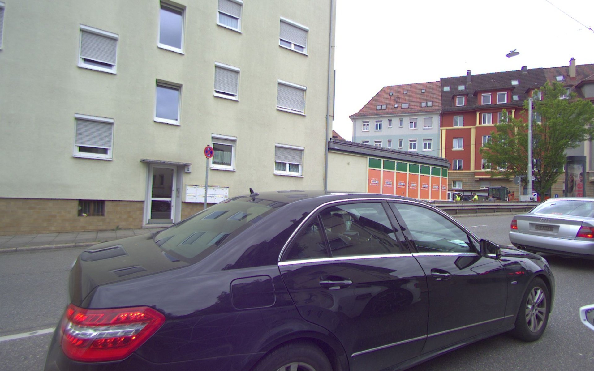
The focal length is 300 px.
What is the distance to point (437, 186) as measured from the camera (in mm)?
20989

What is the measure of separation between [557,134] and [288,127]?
2704 centimetres

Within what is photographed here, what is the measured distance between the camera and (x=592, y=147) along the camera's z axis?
40757 mm

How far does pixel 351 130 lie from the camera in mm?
53566

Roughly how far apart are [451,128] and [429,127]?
3.27 m

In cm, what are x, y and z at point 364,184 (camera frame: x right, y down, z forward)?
(371, -17, 1730)

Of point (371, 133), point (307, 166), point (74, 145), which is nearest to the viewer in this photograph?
point (74, 145)

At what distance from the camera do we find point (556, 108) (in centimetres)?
2490

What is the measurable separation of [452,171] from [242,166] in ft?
142

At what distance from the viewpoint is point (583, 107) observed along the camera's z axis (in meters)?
23.0

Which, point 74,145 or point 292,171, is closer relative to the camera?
point 74,145

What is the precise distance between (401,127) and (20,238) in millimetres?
49941

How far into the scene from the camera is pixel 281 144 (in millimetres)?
14444

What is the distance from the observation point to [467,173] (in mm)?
46766

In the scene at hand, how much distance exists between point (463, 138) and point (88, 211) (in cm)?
4985

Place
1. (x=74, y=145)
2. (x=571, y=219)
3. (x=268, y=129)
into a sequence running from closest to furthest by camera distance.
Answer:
(x=571, y=219) → (x=74, y=145) → (x=268, y=129)

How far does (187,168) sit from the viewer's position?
11.9 m

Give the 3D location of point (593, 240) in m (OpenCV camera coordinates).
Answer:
(5.49, 0.94, 5.69)

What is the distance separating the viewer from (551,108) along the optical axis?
23.6 m

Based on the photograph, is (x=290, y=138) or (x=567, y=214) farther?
(x=290, y=138)

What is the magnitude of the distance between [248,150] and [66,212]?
6802mm

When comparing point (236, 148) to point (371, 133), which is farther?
point (371, 133)

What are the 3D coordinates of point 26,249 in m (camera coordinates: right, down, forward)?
(-6.71, 1.46, 7.50)
